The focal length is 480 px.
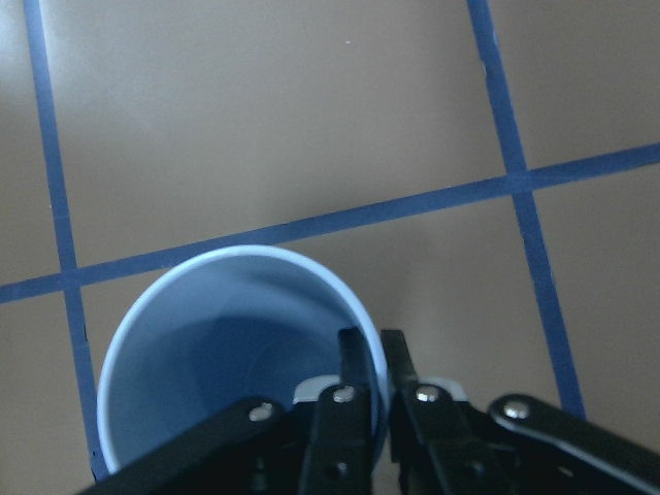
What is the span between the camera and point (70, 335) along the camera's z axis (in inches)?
10.07

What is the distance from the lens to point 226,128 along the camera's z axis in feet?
0.82

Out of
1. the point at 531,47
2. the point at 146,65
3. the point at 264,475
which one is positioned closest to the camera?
the point at 264,475

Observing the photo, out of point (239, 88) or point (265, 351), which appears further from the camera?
point (239, 88)

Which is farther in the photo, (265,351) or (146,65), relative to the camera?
(146,65)

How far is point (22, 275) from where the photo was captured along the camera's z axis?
0.857 feet

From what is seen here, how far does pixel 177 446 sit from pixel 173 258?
16.7 cm

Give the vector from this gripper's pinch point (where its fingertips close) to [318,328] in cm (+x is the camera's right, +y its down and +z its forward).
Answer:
(-2.0, -0.3, 4.9)

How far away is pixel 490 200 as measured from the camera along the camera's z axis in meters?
0.23

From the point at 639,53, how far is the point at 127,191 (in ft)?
0.87

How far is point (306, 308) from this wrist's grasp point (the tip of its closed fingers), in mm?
43

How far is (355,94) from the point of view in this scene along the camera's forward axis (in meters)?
0.24

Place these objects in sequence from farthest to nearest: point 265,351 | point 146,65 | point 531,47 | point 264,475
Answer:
point 146,65 → point 531,47 → point 265,351 → point 264,475

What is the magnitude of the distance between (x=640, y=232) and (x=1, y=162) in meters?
0.33

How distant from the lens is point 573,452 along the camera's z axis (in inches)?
3.70

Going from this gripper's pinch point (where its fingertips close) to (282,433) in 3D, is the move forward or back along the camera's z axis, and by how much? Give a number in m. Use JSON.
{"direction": "back", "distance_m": 0.057}

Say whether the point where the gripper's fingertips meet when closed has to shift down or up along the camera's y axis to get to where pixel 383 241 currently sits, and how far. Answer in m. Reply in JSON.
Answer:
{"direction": "up", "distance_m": 0.041}

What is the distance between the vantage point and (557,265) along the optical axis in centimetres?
22.7

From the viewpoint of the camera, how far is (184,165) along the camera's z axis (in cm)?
25.3

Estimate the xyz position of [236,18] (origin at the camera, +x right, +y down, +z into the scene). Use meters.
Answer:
(-0.053, -0.120, 0.253)

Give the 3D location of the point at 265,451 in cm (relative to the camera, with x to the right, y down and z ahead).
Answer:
(-1.6, 4.4, 10.3)

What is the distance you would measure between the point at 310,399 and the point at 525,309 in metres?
0.15

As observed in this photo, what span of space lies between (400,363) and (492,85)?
160mm

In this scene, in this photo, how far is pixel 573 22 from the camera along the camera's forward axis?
9.11 inches

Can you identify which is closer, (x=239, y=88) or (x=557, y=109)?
(x=557, y=109)

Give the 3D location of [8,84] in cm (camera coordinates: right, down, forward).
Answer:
(-18.4, -9.0, 26.8)
